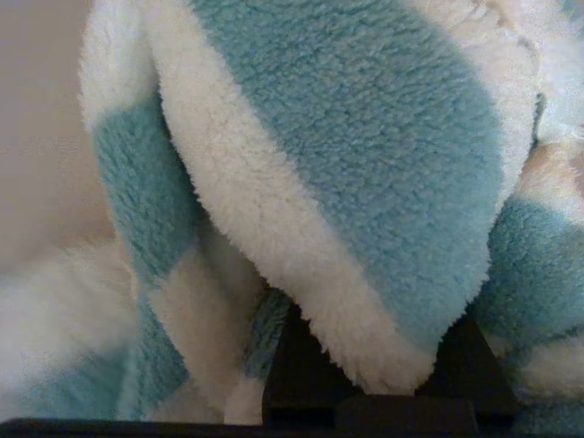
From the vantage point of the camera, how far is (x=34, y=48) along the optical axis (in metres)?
0.169

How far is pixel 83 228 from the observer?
0.142 m

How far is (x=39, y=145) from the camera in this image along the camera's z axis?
0.506ft

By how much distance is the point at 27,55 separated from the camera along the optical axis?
6.62 inches

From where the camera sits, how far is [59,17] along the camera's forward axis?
174mm

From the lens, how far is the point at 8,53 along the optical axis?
169mm

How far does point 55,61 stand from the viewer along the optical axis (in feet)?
0.546

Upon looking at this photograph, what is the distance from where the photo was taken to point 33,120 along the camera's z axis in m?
0.158

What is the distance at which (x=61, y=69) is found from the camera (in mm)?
165
